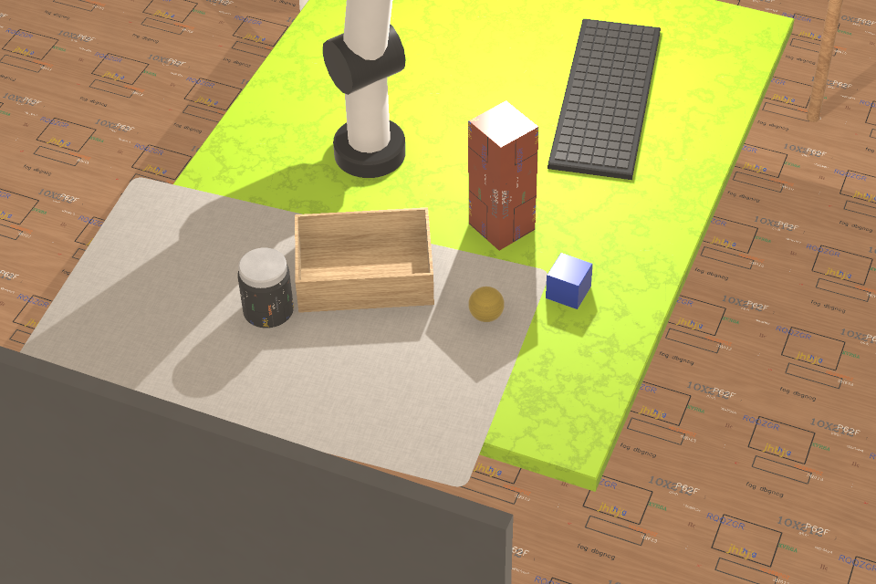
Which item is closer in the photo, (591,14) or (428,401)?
(428,401)

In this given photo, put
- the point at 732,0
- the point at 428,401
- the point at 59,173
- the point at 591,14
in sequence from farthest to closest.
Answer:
1. the point at 732,0
2. the point at 59,173
3. the point at 591,14
4. the point at 428,401

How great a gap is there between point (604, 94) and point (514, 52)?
0.189 metres

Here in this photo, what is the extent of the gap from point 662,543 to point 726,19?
0.899 metres

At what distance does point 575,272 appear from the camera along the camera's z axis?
7.851 ft

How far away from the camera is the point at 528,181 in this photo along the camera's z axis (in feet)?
7.977

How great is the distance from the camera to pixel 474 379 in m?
2.329

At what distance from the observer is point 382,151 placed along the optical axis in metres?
2.587

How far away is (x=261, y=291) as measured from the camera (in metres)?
2.335

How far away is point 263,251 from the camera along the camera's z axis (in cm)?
236.1

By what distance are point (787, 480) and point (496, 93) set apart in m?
0.890

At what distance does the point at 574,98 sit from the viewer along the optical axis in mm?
2690

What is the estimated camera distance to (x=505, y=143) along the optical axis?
2.345 metres

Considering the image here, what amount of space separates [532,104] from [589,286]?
1.338 feet

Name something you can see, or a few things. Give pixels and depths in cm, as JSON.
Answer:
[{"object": "jar", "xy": [265, 287], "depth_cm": 233.5}, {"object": "keyboard", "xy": [605, 99], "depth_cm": 269.1}]

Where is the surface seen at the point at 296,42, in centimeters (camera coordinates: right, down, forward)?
(-23.5, -41.4, 282.0)

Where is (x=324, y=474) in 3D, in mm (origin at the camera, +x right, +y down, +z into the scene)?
(-117, 188, 1750)
